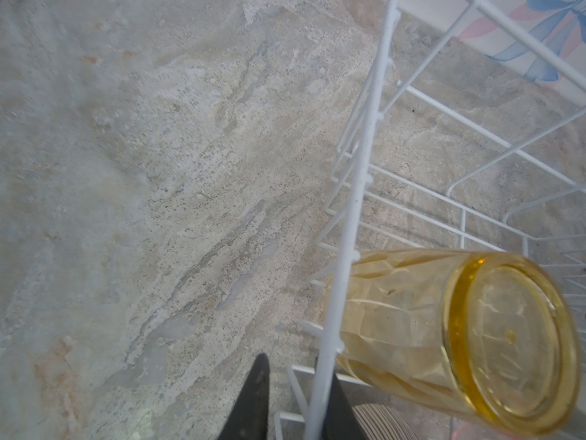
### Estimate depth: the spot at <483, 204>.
10.8 inches, roughly.

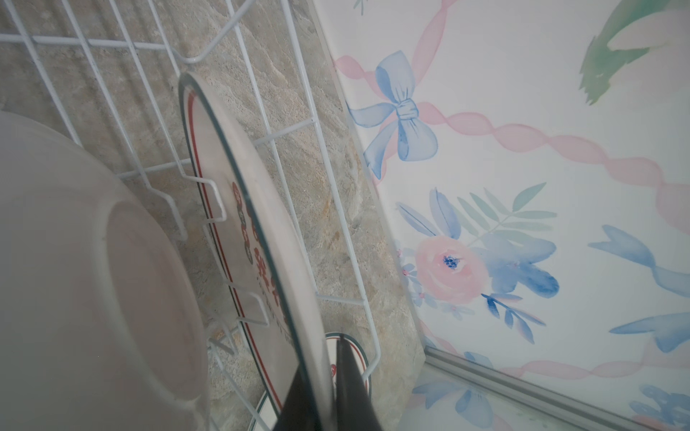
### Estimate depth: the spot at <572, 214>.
11.3 inches, roughly.

